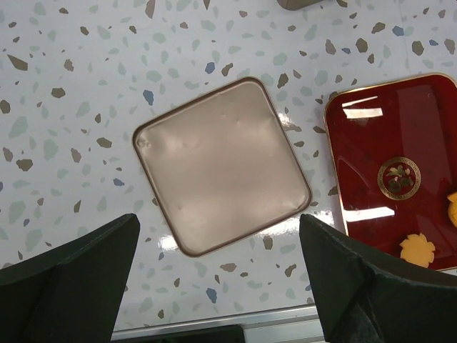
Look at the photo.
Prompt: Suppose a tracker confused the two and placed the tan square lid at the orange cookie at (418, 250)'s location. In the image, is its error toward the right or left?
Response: right

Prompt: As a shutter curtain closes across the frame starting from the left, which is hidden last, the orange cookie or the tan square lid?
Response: the orange cookie

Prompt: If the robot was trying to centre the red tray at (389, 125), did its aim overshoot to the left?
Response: yes

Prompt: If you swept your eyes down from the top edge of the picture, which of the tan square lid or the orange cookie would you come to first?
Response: the tan square lid

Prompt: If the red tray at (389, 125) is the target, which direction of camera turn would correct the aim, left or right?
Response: right

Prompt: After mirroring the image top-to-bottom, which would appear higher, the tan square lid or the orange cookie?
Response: the orange cookie

